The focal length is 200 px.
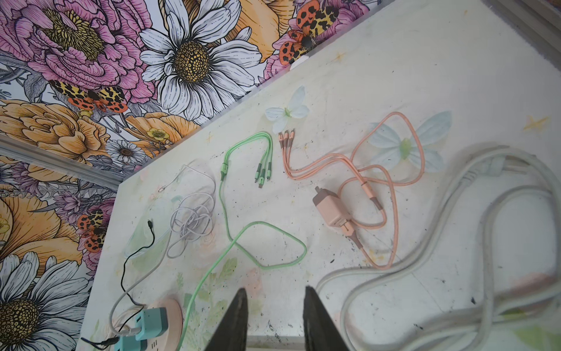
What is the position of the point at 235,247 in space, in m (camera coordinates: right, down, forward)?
(-0.078, 0.117, 0.389)

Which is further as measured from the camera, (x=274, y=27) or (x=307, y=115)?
(x=274, y=27)

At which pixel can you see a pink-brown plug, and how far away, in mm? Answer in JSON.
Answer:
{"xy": [332, 211], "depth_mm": 269}

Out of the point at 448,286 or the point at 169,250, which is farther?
the point at 169,250

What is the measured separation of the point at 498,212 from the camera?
0.699ft

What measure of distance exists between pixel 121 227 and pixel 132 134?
11.63 inches

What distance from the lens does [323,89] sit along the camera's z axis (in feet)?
1.326

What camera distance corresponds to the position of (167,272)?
1.540 feet

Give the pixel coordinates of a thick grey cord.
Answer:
(488,242)

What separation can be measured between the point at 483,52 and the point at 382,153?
0.594 ft

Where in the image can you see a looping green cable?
(258, 224)

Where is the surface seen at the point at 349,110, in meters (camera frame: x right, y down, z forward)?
(0.135, -0.123, 0.356)

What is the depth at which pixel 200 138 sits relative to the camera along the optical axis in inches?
23.11

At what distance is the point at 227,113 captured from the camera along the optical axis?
55.7cm

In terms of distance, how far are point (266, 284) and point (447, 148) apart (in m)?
0.323

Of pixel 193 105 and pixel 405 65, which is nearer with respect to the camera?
pixel 405 65

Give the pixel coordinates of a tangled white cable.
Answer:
(191, 224)

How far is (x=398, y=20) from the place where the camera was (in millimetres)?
364

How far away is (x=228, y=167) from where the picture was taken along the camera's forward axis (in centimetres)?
47.8

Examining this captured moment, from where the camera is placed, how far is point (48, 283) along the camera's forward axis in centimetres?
59.4

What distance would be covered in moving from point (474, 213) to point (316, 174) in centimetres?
20.5
